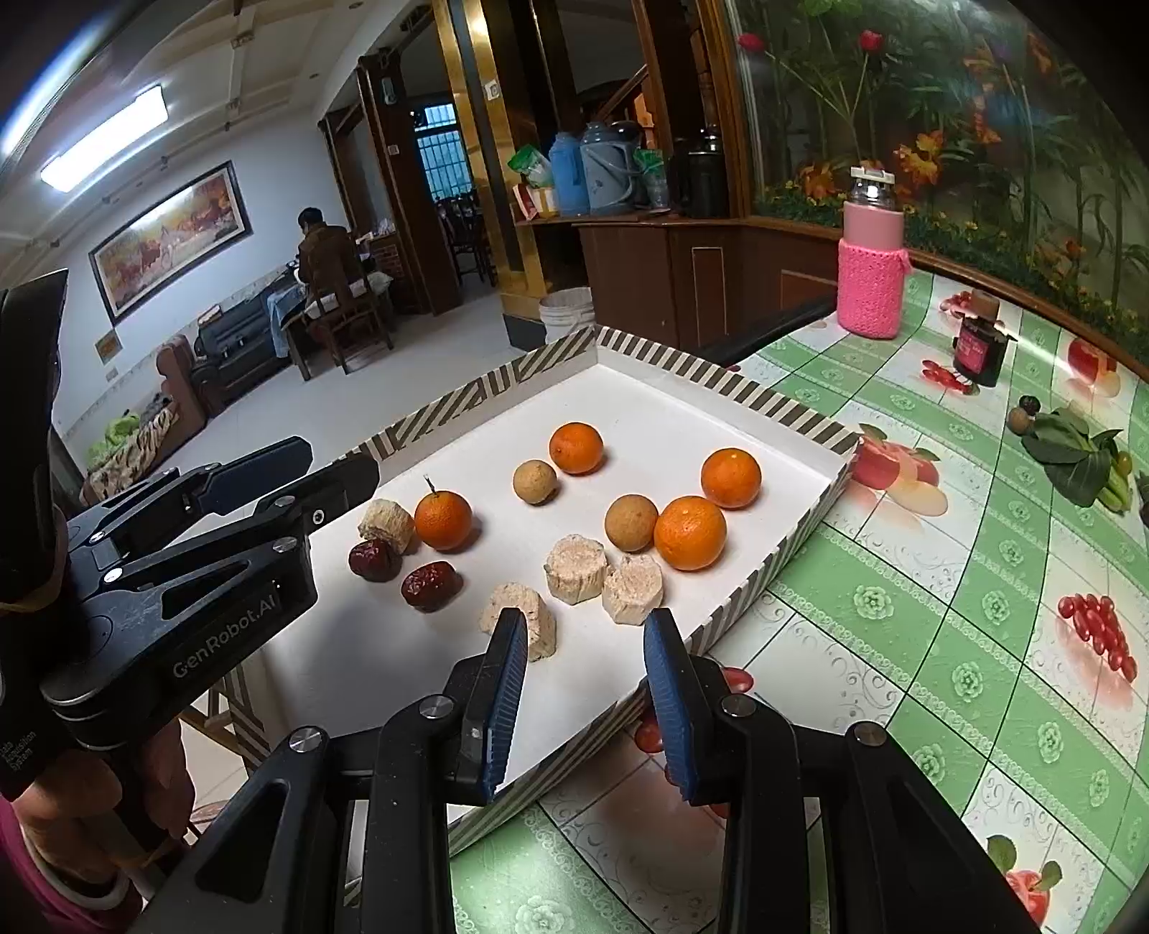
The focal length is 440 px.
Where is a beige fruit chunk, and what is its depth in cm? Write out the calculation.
Position in the image: (576, 565)
Edge pixels: (564, 602), (585, 538)
Apparent span = √((585 - 564)² + (602 - 538)²) = 67 px
Real span ≈ 3.1 cm
Depth = focal length · real span / apparent span = 440 · 3.1 / 67 = 20.4 cm
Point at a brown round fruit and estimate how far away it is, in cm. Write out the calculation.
Position in the image: (632, 516)
Edge pixels: (622, 549), (637, 494)
Apparent span = √((637 - 622)² + (549 - 494)²) = 57 px
Real span ≈ 2.7 cm
Depth = focal length · real span / apparent span = 440 · 2.7 / 57 = 20.8 cm
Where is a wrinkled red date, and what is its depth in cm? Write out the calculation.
Position in the image: (436, 582)
Edge pixels: (416, 569), (446, 603)
Apparent span = √((446 - 416)² + (603 - 569)²) = 45 px
Real span ≈ 2.2 cm
Depth = focal length · real span / apparent span = 440 · 2.2 / 45 = 21.5 cm
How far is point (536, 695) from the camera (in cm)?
17.0
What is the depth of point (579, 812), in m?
0.14
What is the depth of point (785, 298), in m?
1.18
